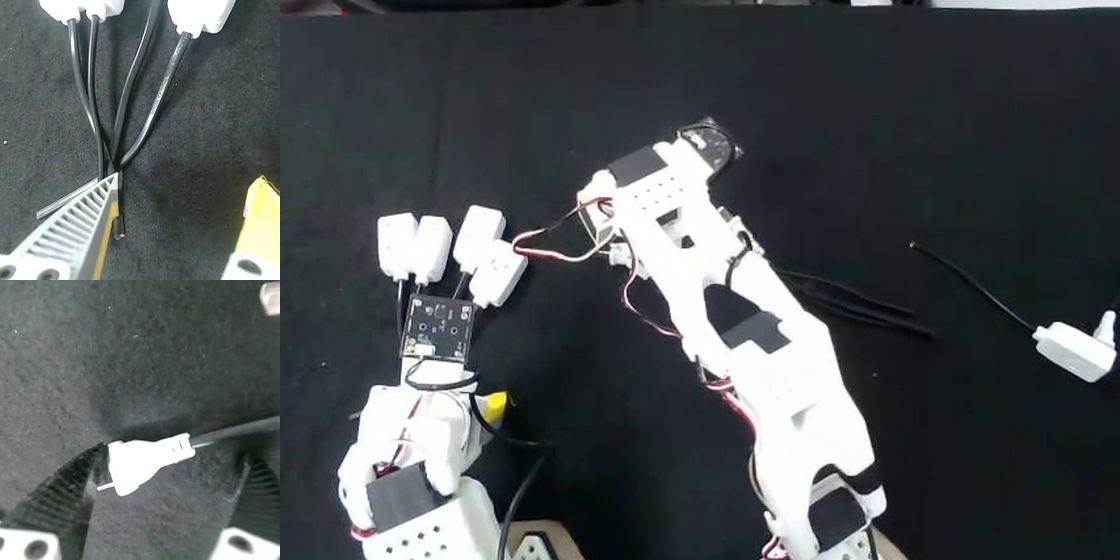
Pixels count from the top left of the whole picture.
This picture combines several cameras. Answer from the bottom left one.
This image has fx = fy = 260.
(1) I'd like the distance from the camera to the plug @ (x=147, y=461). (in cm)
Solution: Around 11.8 centimeters.
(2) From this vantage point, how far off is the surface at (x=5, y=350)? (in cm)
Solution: Roughly 11.8 centimeters from the viewpoint.
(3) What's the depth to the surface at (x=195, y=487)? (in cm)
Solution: The depth is 13.3 centimeters.
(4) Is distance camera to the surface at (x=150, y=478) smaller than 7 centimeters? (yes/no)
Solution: no
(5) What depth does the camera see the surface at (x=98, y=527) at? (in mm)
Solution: Depth: 161 millimeters.
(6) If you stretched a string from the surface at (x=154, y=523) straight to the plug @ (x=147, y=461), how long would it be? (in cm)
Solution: Somewhere around 5.0 centimeters.
